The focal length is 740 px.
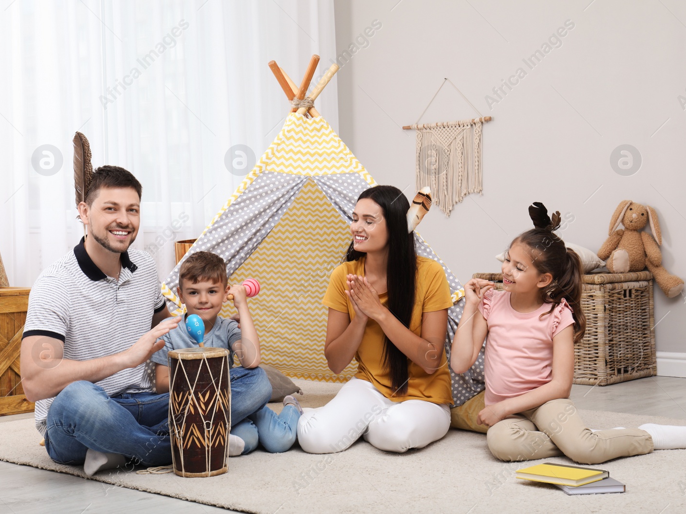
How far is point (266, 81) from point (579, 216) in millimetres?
1859

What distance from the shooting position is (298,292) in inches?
111

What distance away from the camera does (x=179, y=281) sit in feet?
7.18

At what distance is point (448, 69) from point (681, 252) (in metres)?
1.60

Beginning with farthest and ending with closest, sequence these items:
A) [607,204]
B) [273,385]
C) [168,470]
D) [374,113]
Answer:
[374,113]
[607,204]
[273,385]
[168,470]

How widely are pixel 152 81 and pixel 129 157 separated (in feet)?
1.34

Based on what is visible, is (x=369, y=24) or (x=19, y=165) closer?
(x=19, y=165)

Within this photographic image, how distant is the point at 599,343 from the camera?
3161 mm

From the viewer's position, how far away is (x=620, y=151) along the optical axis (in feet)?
11.5

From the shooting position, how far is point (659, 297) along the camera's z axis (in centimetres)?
345

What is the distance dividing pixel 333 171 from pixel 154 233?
134 centimetres

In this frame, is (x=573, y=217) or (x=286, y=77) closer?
(x=286, y=77)

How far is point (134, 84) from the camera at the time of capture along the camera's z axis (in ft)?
11.5

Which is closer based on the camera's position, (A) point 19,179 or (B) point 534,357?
(B) point 534,357

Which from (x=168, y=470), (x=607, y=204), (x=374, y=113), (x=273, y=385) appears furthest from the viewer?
(x=374, y=113)

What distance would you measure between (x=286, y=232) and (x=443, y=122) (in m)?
1.68

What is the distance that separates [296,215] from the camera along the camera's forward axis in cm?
277

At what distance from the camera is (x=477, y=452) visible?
2.03 metres

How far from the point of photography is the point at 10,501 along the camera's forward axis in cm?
165

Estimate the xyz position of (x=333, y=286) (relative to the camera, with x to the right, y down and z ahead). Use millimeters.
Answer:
(-27, 88, 2189)

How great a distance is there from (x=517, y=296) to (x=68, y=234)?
6.69 feet

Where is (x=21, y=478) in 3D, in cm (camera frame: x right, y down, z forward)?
(-80, 55, 184)

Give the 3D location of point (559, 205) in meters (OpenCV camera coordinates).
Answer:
(1.09, -0.26, 3.72)
